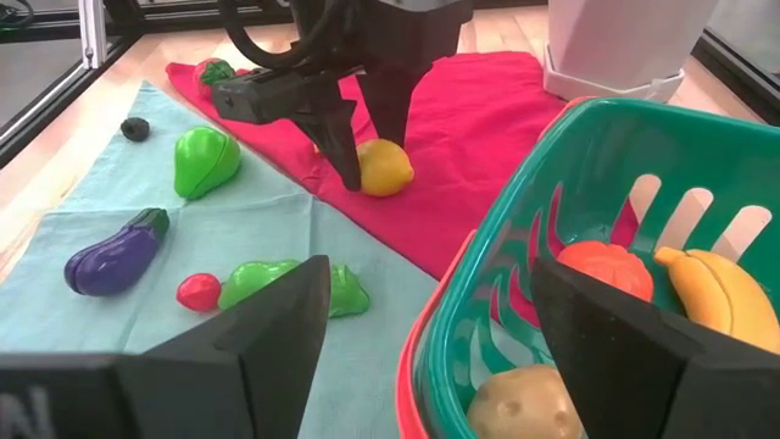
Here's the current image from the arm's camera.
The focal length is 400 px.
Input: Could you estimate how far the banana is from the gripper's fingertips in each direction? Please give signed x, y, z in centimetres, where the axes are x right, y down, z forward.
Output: (15.8, 2.4, 8.7)
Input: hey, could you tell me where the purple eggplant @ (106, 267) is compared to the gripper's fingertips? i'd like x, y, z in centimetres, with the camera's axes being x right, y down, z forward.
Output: (-19.2, 1.2, 14.1)
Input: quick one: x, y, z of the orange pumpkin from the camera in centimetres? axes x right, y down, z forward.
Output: (11.9, 2.3, 22.1)
